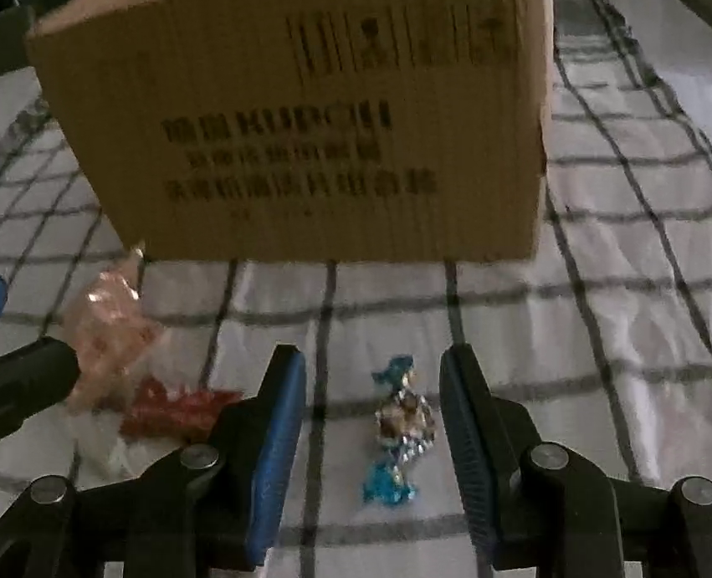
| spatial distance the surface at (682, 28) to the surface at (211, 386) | 283.0 cm |
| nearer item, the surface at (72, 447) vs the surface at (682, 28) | the surface at (72, 447) |
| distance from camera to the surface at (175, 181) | 23.6 cm |
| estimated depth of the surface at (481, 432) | 9.0 cm |
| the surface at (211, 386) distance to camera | 22.6 cm |
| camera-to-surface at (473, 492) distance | 8.6 cm |
